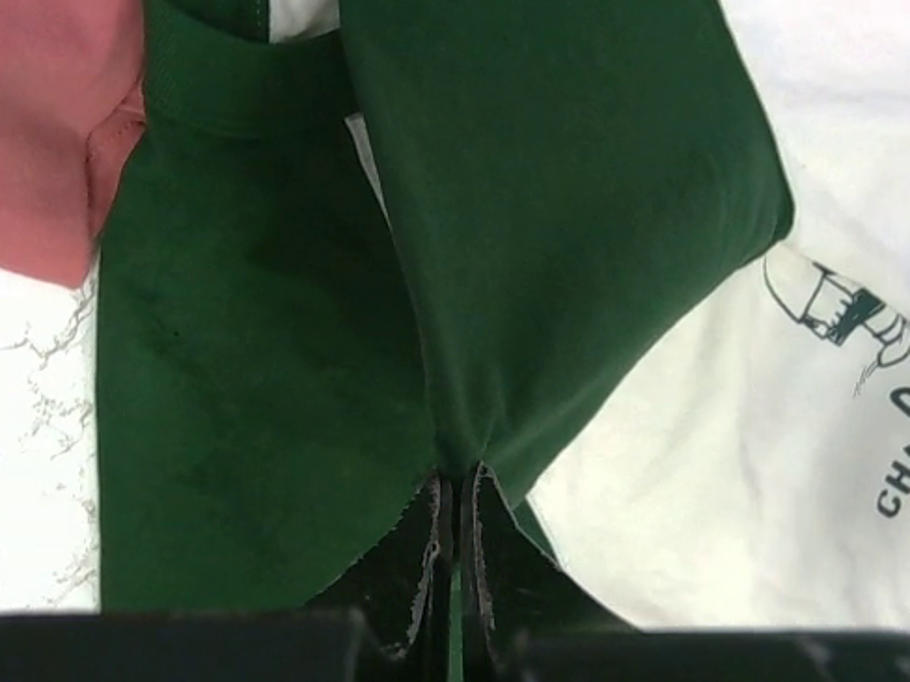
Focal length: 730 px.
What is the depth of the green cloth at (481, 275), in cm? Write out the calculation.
True size ~ 22.6 cm
Edge pixels: (99, 275), (726, 275)
Apparent size = 726 - 99 = 627 px
Distance from the camera = focal length * true size / apparent size = 730 * 22.6 / 627 = 26.3 cm
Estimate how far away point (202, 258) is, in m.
0.223
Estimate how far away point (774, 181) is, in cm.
29.9
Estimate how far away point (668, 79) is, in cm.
26.2
